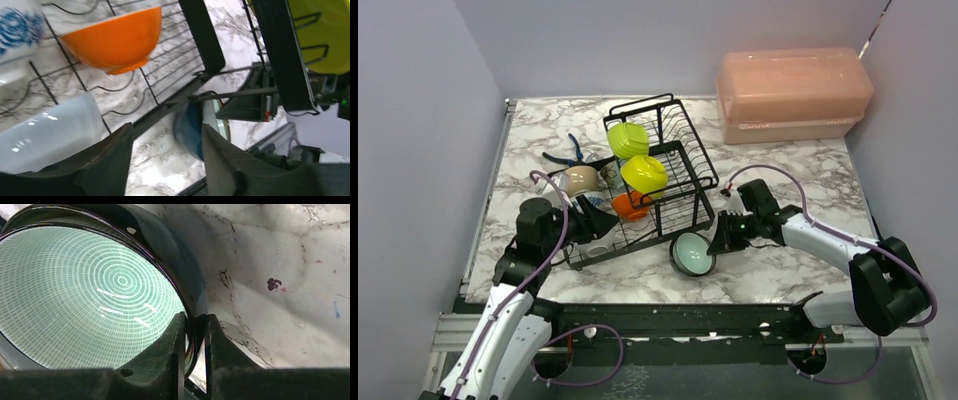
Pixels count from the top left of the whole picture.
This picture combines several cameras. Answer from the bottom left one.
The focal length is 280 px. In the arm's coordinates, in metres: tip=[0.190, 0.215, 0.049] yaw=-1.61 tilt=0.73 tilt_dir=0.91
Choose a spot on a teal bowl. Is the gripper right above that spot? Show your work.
Teal bowl: pixel (89, 296)
Going straight down, the gripper lands at: (237, 291)
Offset right in the picture: about -0.090 m
Offset up in the picture: about -0.009 m
Picture right, in the arm's axes = (cos(yaw), sin(yaw)) = (cos(-1.61), sin(-1.61)) = (-0.039, -0.999)
Picture up, in the arm's axes = (-sin(yaw), cos(yaw)) = (0.999, -0.039)
Move = offset right * picture right + offset up * picture up = -0.090 * (-0.039, -0.999) + (-0.009) * (0.999, -0.039) = (-0.005, 0.090) m
New position = tip + move = (0.190, 0.215) + (-0.005, 0.090) = (0.185, 0.305) m
Distance to move = sqrt((-0.005)^2 + 0.090^2) = 0.090 m
Lined up (within 0.02 m)? 0.090 >= 0.02, so no
